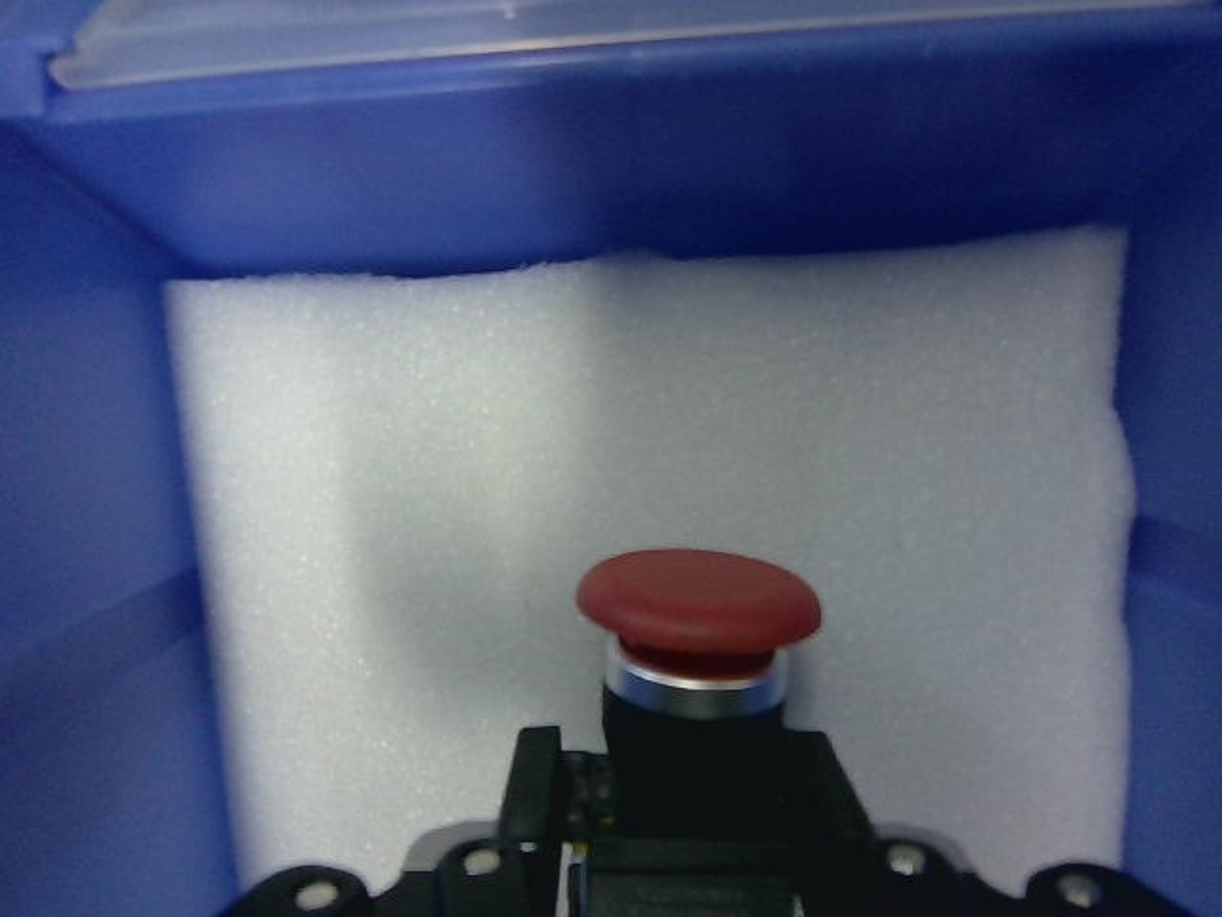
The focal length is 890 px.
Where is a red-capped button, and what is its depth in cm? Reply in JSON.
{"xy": [676, 600], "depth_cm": 13.2}
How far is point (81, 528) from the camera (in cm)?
13.8
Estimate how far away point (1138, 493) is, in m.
0.16
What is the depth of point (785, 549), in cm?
16.8
